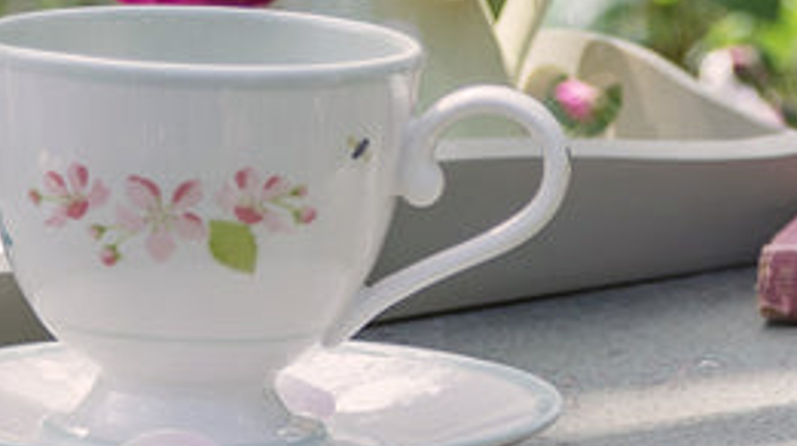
* **depth of the white teacup with floral pattern at x=215, y=203:** 1060mm
